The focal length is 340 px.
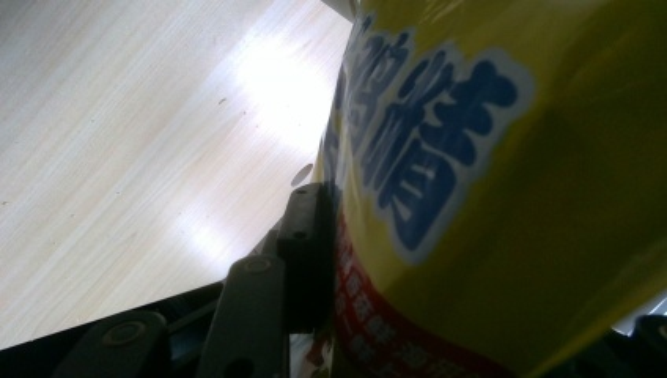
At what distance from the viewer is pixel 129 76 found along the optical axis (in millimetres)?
176

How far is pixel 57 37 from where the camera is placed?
0.500ft

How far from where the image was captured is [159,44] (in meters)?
0.17

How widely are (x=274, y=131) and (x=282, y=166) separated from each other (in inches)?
1.21

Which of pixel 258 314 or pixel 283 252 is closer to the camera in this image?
pixel 258 314

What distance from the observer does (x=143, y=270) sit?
0.24 meters

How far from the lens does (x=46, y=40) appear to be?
0.15 meters

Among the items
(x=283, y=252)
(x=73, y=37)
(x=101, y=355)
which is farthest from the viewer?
(x=73, y=37)

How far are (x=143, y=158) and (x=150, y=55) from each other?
59mm

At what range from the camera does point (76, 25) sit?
154 mm

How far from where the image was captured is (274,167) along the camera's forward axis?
0.25 m

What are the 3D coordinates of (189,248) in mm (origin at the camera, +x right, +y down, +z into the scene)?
(-106, 44, 252)

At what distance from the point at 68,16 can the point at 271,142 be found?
0.407ft

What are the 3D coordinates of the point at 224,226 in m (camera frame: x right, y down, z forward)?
(-0.083, 0.028, 0.259)

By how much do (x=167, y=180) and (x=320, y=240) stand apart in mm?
160

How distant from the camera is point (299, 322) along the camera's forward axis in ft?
0.29

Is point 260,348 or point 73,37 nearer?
point 260,348

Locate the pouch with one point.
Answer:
(488, 181)
